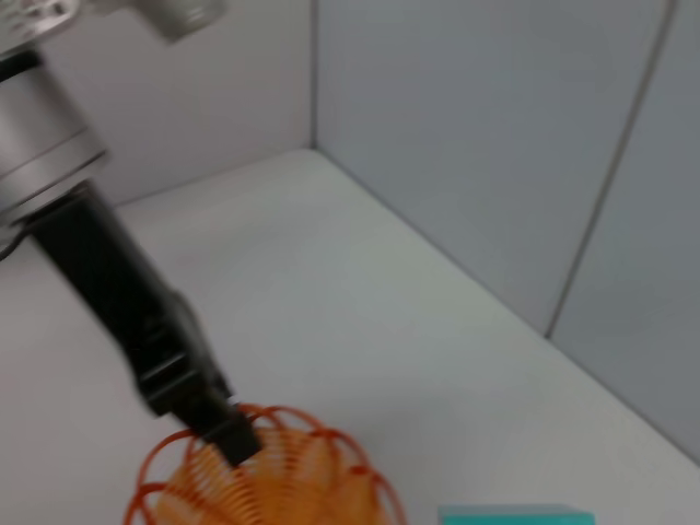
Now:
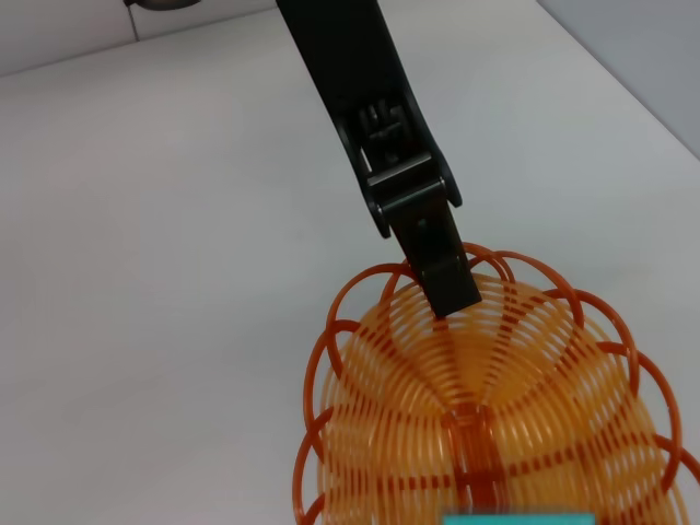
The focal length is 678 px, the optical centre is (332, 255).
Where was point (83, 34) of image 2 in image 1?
out of view
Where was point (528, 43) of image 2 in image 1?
[343, 211]
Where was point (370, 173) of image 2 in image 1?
[142, 371]
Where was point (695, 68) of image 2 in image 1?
[470, 222]
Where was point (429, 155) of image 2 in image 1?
[182, 352]
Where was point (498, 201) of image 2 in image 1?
[327, 350]
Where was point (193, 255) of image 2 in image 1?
[50, 438]
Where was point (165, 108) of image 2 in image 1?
[21, 302]
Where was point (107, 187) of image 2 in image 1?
out of view
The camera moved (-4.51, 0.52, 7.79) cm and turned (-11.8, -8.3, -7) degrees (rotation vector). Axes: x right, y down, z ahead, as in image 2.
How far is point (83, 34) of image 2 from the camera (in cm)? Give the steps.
Same point in image 1: out of view, so can't triangulate
Depth ≈ 60.4 cm
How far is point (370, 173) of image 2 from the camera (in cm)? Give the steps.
Same point in image 1: (142, 371)
Lens distortion: small
Corrected for the turn = (142, 371) rotated by (11.8, 8.3, 7) degrees = (242, 212)
Parallax in x = 242 - 370 = -128 px
Pixels from centre = 242 - 332 = -90 px
Depth = (focal length × move right - pixels from centre × move ahead) / parallax = (678 × (-4.51) - (-90) × 7.79) / (-128) = (-3057.78 - (-701.1)) / (-128) = -2356.68 / (-128) = 18.4 cm
